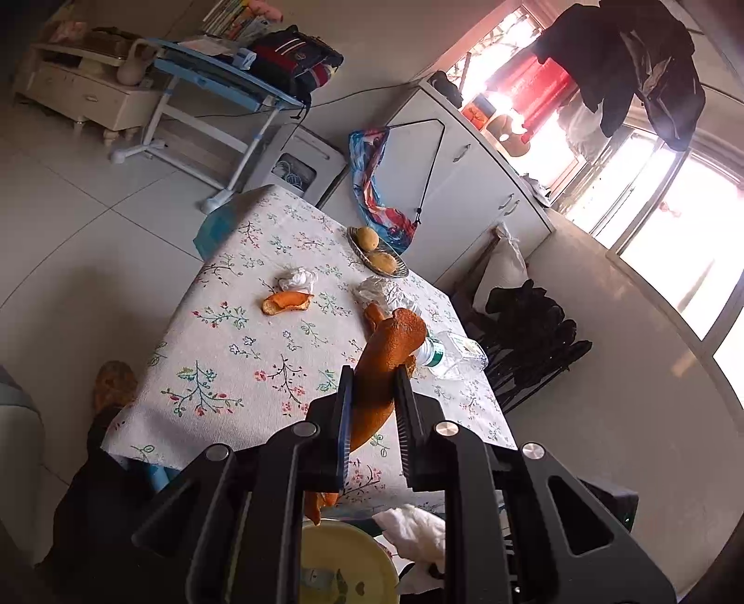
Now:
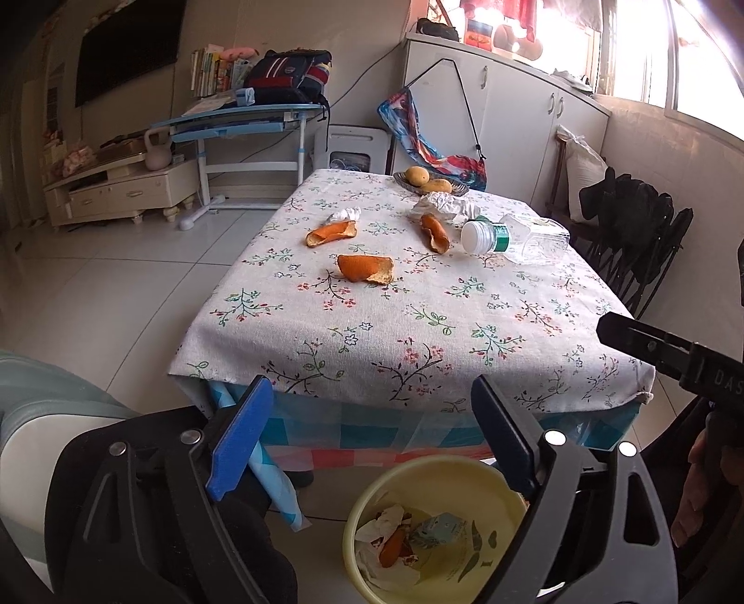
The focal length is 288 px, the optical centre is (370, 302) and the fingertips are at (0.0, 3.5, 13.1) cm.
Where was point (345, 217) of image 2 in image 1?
[303, 283]
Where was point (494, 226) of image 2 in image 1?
[436, 345]
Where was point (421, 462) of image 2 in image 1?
[312, 526]
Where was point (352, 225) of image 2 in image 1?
[309, 298]
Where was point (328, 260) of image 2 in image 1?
[283, 341]
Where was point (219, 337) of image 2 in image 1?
[173, 426]
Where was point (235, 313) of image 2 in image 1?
[193, 402]
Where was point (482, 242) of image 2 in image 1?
[421, 358]
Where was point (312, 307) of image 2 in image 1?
[272, 409]
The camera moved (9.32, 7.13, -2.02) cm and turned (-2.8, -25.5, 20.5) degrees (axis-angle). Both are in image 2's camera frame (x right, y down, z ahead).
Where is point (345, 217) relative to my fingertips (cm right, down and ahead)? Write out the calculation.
Match in image 1: (303, 283)
Lens distortion: small
Without the rotation = (303, 283) rotated by (2.8, 25.5, -20.5) degrees = (426, 271)
Shift in x = 426 - 345 = 81 px
Pixels from centre = 426 - 370 = 56 px
Depth = (focal length * move right - pixels from centre * move ahead) / shift = (288 * 9.32 - 56 * (-2.02)) / 81 = (2684.16 - (-113.12)) / 81 = 2797.28 / 81 = 34.5 cm
Right of the camera ≈ -3.1 cm
Down from the camera ≈ -10.5 cm
Offset = (right, down, depth) - fingertips = (-3.1, -10.5, 34.5) - (0.0, 3.5, 13.1) = (-3.1, -14.0, 21.4) cm
If I closed now, would that point be between the fingertips? no
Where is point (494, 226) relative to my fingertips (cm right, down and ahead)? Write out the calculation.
Match in image 1: (436, 345)
Lens distortion: too large to triangulate
Depth ≈ 31.2 cm
Right of the camera ≈ 14.8 cm
Down from the camera ≈ -9.0 cm
Offset = (right, down, depth) - fingertips = (14.8, -9.0, 31.2) - (0.0, 3.5, 13.1) = (14.8, -12.5, 18.1) cm
If I closed now, would that point be between the fingertips? no
